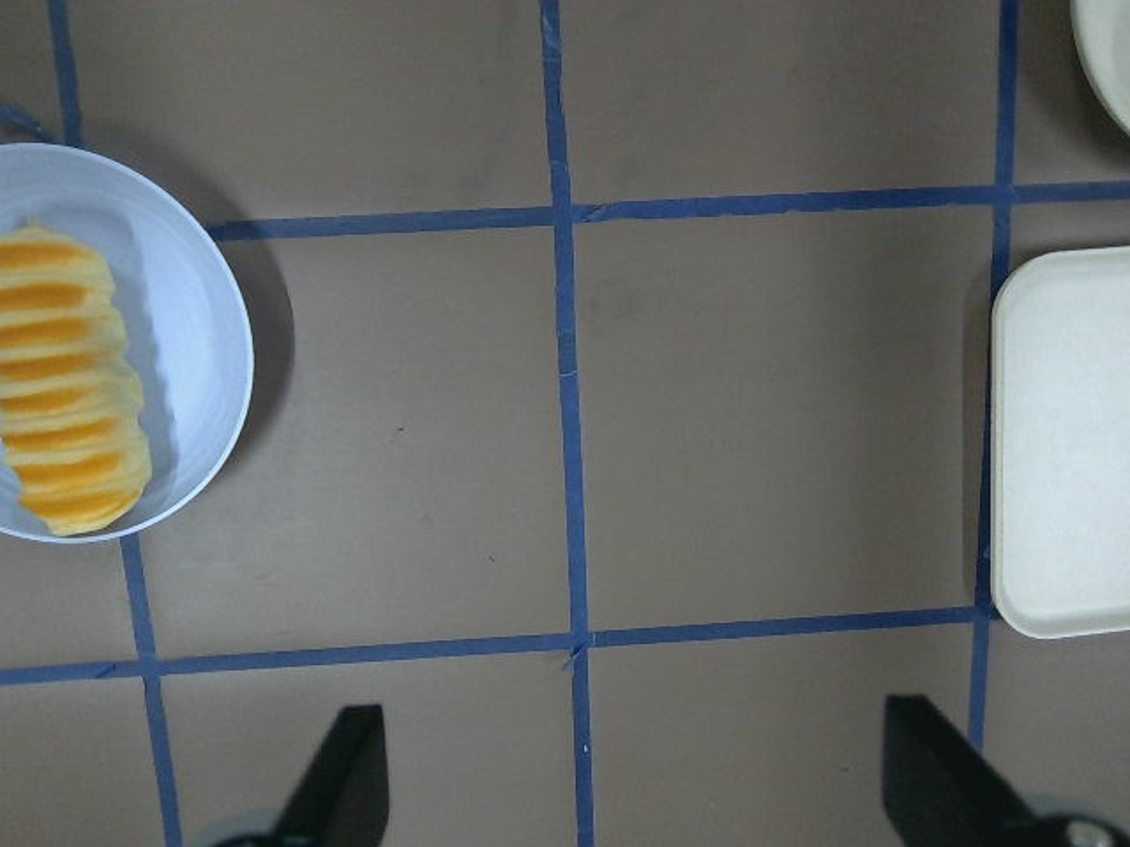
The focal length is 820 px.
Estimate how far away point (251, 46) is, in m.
0.409
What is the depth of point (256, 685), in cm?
47.0
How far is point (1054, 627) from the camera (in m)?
0.479
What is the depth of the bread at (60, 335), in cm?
39.7
